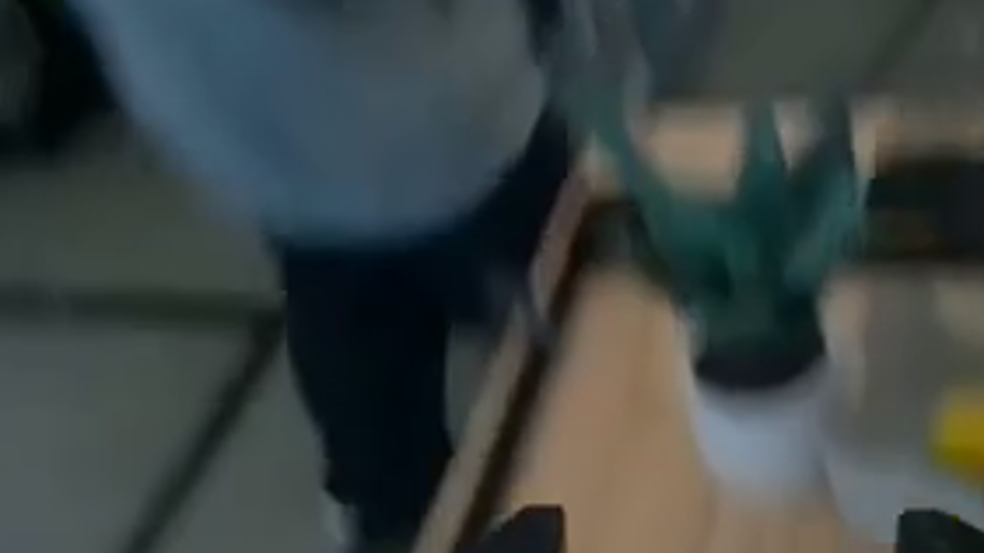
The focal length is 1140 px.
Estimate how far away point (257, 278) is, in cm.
250.1
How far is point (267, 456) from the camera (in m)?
2.10
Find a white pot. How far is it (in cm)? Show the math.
Location: (758, 428)
Opposite edges: (700, 433), (826, 430)
Apparent size = sqrt((826 - 700)^2 + (433 - 430)^2) = 126 px
Actual size ≈ 7.4 cm
Distance from the camera = focal length * actual size / apparent size = 1140 * 7.4 / 126 = 67.0 cm
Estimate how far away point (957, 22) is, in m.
2.67
